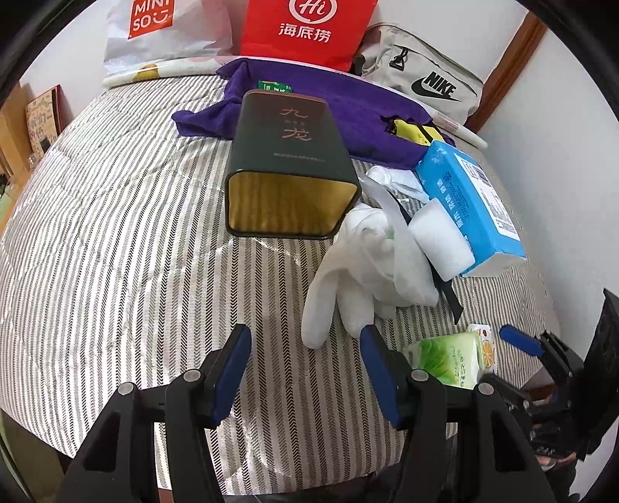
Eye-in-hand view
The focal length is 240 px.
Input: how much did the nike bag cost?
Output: can't tell from the photo
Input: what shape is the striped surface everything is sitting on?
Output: round
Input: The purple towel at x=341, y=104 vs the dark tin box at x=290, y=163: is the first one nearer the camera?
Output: No.
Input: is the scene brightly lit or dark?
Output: bright
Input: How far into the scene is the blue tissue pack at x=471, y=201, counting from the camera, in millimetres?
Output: Around 184 mm.
